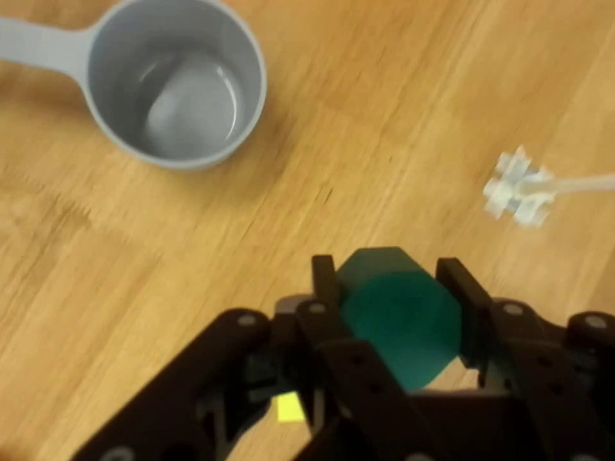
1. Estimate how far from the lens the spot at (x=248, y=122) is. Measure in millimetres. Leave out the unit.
238
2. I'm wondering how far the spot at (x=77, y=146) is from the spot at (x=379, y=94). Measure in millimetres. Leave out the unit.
188
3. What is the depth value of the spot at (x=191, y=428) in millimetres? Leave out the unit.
85
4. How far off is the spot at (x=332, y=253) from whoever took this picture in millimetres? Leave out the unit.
297
